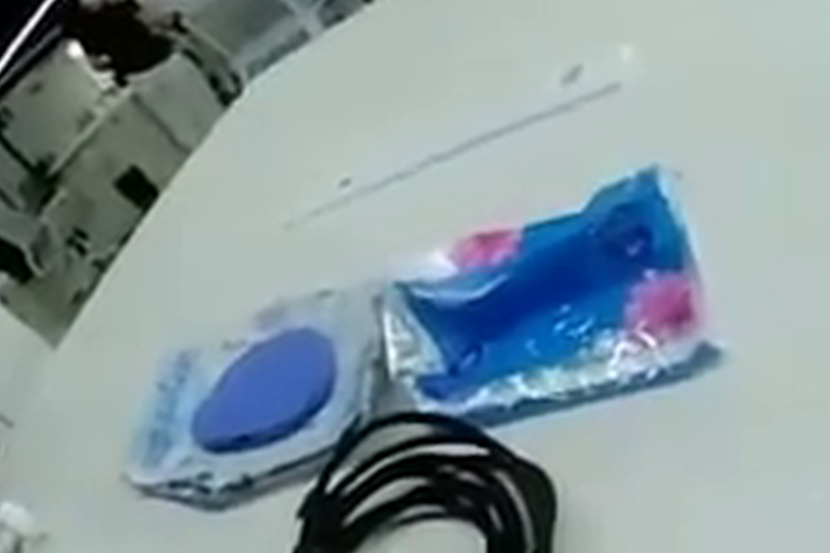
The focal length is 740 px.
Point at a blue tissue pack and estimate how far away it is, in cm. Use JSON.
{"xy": [558, 313], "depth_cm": 29.2}
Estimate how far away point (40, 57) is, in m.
4.608
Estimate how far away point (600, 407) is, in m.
0.263
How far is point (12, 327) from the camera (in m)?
2.007
